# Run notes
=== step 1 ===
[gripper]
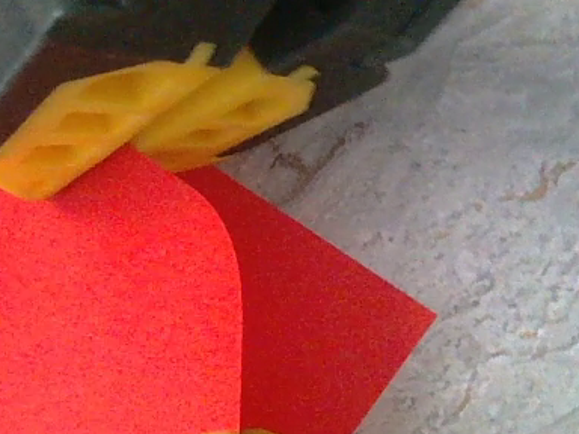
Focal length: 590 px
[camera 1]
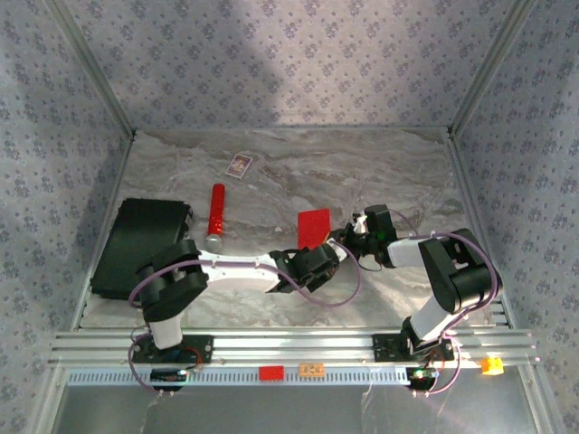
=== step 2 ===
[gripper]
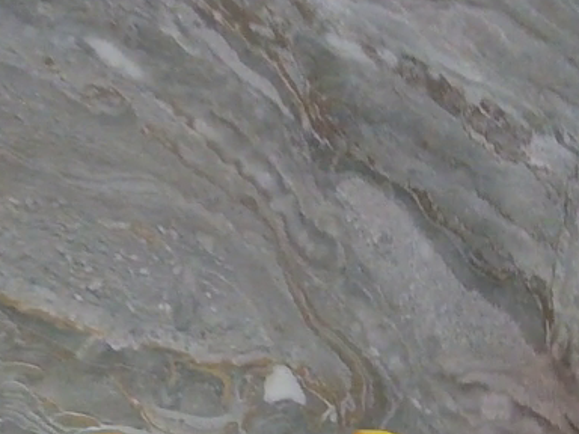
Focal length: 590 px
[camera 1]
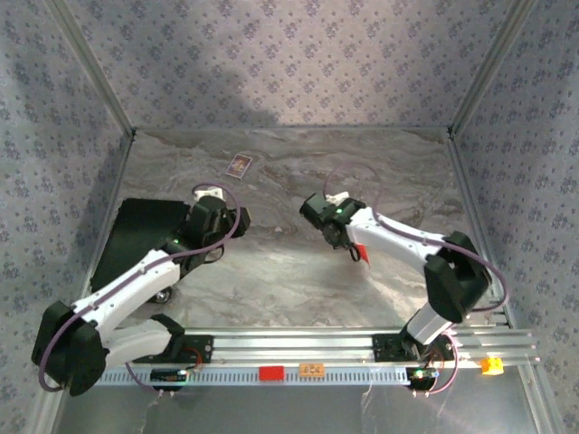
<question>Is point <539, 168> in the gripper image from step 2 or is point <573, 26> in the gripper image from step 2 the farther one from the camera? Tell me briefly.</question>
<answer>Point <573, 26> in the gripper image from step 2 is the more distant one.</answer>
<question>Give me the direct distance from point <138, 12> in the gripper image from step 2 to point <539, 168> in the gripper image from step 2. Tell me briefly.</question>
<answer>Estimated: 29.6 centimeters.</answer>
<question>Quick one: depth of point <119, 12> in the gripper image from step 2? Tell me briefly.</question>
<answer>30.4 centimeters, roughly.</answer>
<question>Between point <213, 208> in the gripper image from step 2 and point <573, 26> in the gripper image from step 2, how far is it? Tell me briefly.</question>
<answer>My estimate is 41.9 centimeters.</answer>
